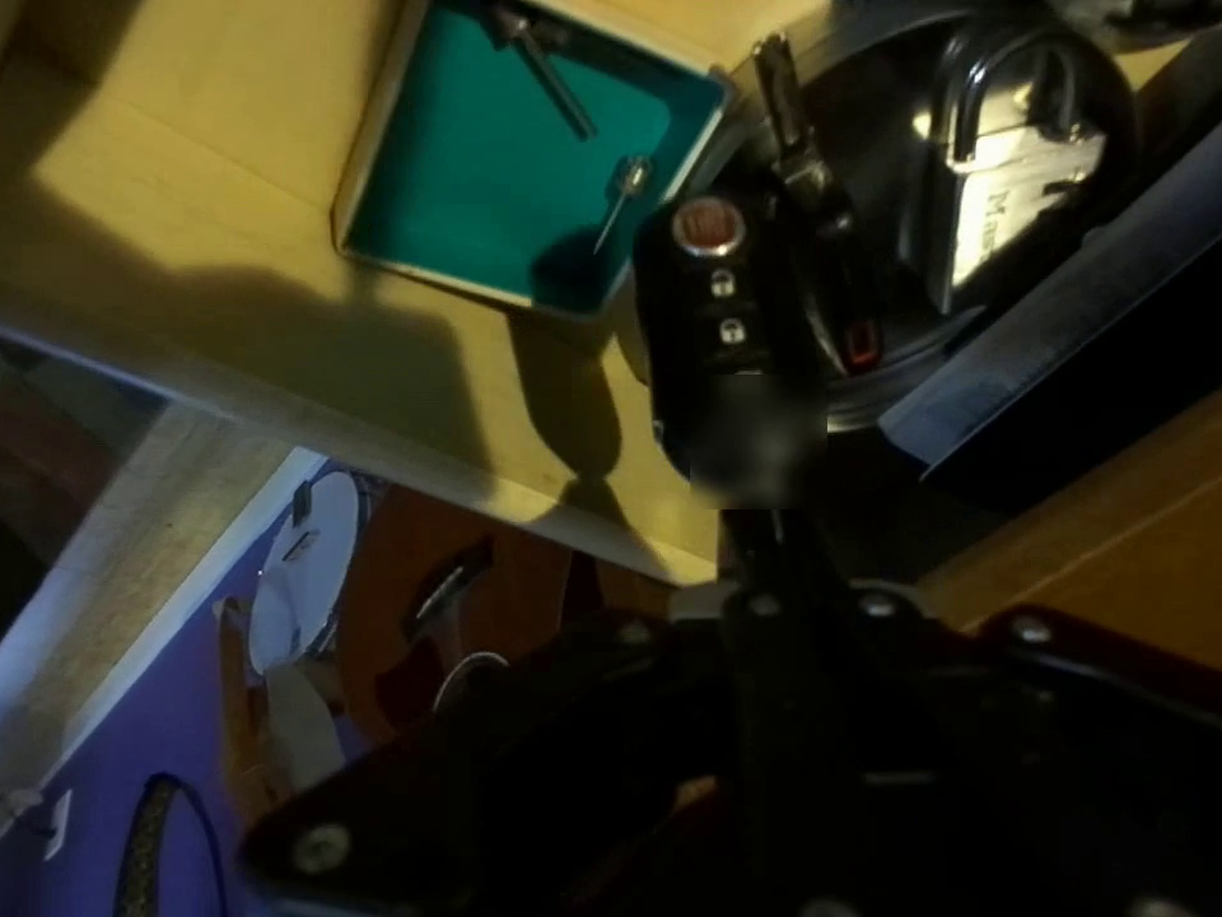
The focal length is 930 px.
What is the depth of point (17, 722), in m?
2.153
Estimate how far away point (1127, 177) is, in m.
0.236
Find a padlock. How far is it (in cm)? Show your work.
Position in the image: (1007, 170)
Opposite edges: (929, 162), (1085, 181)
Apparent size = sqrt((1085 - 929)^2 + (181 - 162)^2) = 157 px
True size ≈ 4.1 cm
Distance from the camera = focal length * true size / apparent size = 930 * 4.1 / 157 = 24.3 cm
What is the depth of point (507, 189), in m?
0.224
